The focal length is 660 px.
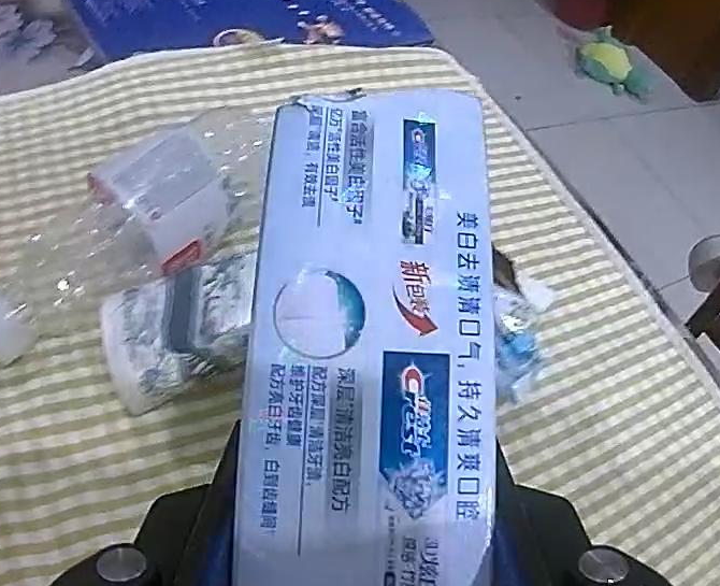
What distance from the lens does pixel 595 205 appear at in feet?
5.398

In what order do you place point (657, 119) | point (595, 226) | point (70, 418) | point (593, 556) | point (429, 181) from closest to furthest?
1. point (593, 556)
2. point (429, 181)
3. point (70, 418)
4. point (595, 226)
5. point (657, 119)

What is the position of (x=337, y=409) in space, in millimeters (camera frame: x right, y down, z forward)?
(-3, 16, 93)

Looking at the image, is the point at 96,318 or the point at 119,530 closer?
the point at 119,530

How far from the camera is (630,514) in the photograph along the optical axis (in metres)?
0.296

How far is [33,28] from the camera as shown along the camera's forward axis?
44.0cm

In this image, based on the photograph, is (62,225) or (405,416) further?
(62,225)

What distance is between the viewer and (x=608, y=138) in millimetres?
1858

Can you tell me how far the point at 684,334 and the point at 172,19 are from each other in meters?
0.421

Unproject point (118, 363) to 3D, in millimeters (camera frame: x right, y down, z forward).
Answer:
(-95, 28, 247)

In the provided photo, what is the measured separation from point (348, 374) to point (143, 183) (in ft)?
0.745

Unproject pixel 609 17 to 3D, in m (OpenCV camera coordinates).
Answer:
(0.970, -1.063, 2.277)

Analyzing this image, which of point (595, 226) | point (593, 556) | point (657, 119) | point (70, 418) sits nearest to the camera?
point (593, 556)

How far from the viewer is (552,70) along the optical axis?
6.676 feet

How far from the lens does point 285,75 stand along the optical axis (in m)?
0.432

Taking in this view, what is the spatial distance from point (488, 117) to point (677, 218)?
1.476 metres

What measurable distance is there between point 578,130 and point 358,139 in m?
1.905

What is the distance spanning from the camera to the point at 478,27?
210.7cm

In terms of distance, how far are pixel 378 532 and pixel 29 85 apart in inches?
16.72

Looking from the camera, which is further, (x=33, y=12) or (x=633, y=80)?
(x=633, y=80)

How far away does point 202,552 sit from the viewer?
82 mm

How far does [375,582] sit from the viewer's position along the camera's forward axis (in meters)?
0.086

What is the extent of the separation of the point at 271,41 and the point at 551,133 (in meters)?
1.499
